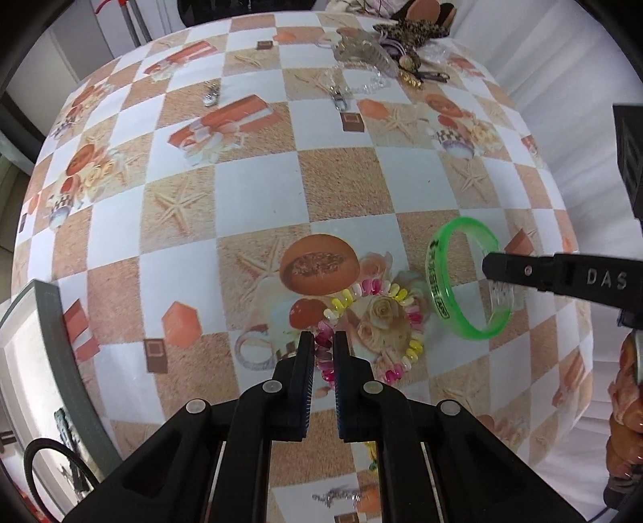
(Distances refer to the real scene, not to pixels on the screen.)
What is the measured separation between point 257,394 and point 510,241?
256 mm

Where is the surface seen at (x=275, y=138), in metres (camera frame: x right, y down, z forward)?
(-0.040, -0.112, 0.180)

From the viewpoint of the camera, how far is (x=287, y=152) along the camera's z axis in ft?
0.59

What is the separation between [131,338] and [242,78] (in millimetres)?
264

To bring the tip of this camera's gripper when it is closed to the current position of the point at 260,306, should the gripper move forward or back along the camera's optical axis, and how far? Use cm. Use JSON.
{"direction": "forward", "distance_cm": 2.6}

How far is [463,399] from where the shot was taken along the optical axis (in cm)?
16.4

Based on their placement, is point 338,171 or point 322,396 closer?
point 322,396

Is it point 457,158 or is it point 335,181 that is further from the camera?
point 457,158

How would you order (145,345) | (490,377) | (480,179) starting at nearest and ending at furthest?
1. (145,345)
2. (490,377)
3. (480,179)

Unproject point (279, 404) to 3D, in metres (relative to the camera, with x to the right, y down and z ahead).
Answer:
(-0.014, 0.040, 0.068)

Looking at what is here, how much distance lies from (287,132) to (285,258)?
4.32 inches

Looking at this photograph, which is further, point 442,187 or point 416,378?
point 442,187

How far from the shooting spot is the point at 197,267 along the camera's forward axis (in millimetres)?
155

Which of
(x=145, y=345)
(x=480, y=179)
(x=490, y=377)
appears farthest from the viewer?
(x=480, y=179)

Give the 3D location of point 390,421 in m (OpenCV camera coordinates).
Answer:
(0.018, 0.039, 0.057)

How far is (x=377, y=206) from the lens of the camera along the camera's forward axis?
181 mm

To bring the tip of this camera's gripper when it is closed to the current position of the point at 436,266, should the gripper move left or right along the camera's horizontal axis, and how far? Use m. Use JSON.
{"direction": "right", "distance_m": 0.058}

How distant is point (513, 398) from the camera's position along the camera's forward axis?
0.17 meters

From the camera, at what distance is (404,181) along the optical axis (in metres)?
0.19

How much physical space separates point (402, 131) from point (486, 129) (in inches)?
5.59

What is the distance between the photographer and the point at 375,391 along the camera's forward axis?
7.0cm

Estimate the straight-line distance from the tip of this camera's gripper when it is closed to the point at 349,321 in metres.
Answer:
0.04

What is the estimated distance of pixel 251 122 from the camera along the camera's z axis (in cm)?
18.0

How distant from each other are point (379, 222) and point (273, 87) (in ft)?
0.56

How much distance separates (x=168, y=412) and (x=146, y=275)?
102 mm

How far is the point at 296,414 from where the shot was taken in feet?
0.21

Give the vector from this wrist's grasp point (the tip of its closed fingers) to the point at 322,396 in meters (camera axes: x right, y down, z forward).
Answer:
(-0.001, 0.046, 0.021)
